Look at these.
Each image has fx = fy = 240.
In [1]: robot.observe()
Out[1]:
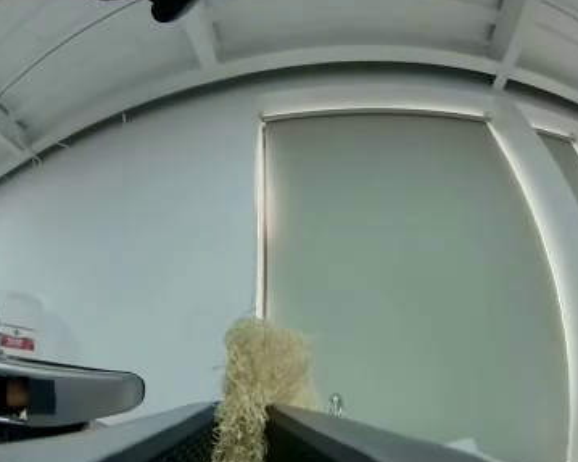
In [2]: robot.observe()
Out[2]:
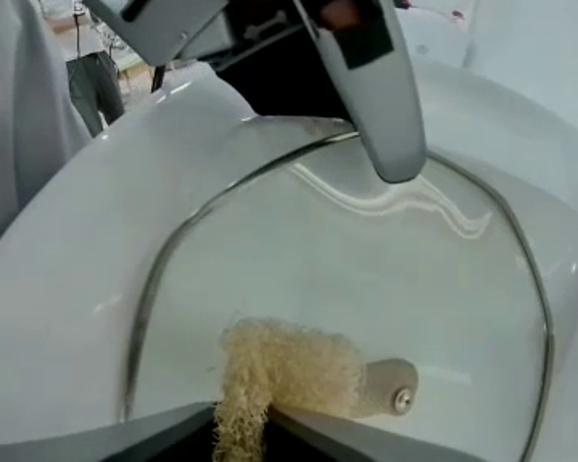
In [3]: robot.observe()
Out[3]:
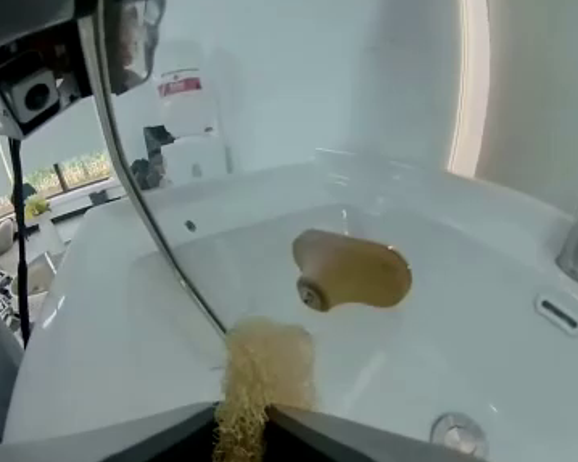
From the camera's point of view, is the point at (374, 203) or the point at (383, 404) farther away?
The point at (374, 203).
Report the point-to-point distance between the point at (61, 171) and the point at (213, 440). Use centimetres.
Around 453.2 cm.
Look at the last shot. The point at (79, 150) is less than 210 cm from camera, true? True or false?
False.
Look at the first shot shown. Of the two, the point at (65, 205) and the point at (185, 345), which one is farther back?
The point at (65, 205).
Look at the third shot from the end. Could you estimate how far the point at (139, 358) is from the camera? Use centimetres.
Around 75.1 cm.
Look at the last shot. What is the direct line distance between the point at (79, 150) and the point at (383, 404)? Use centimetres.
Around 444.5 cm.
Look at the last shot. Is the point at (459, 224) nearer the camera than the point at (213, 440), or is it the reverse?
The point at (213, 440).
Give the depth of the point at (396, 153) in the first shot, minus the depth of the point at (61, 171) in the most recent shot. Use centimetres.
-147.2 cm.
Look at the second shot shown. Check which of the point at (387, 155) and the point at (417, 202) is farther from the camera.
The point at (417, 202).
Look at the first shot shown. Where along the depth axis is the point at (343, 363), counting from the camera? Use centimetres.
Around 83.2 cm.
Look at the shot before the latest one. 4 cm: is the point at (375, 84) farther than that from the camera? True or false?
True.
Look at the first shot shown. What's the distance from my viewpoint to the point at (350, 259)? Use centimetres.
Around 105.6 cm.
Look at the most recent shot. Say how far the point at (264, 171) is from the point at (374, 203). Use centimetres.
Around 23.9 cm.
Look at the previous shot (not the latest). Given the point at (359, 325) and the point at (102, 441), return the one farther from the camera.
The point at (359, 325).
